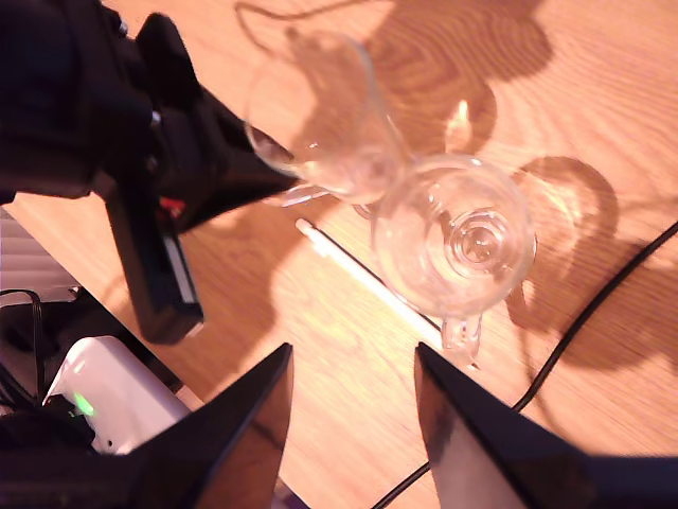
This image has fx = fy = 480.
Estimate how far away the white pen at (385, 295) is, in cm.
31.7
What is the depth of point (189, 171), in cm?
15.7
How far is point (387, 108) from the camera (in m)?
0.309
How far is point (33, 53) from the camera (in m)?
0.136
